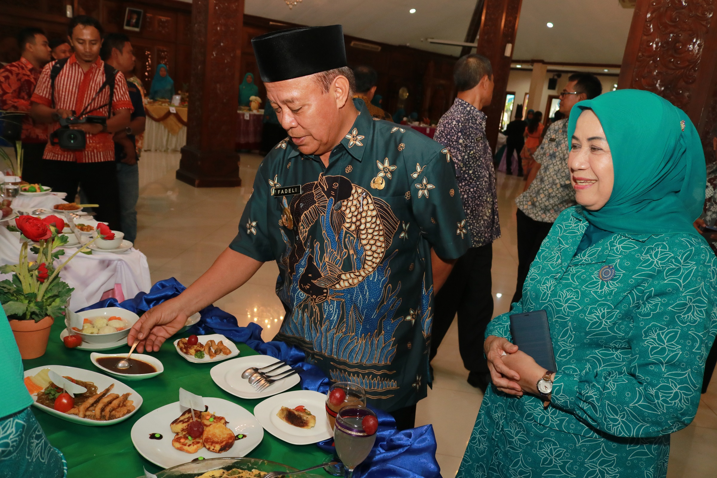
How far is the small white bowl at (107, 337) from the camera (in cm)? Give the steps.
Edge pixels: (74, 317), (131, 312)
True size ≈ 16.8 cm
Size in the image = √((131 − 74)² + (317 − 312)²) = 57 px
Focal length ≈ 520 px
Distance = focal length × true size / size in the image = 520 × 16.8 / 57 = 153.3 cm
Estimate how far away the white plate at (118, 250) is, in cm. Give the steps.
Edge pixels: (91, 251), (133, 244)
True size ≈ 19.6 cm
Size in the image = √((133 − 91)² + (251 − 244)²) = 43 px
Distance = focal length × true size / size in the image = 520 × 19.6 / 43 = 237.0 cm
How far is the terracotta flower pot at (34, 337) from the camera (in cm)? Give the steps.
Edge pixels: (8, 321), (53, 321)
True size ≈ 10.9 cm
Size in the image = 53 − 8 = 45 px
Distance = focal length × true size / size in the image = 520 × 10.9 / 45 = 126.0 cm
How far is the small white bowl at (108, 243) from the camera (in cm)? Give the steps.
Edge pixels: (96, 247), (124, 234)
True size ≈ 13.8 cm
Size in the image = √((124 − 96)² + (247 − 234)²) = 31 px
Distance = focal length × true size / size in the image = 520 × 13.8 / 31 = 231.5 cm
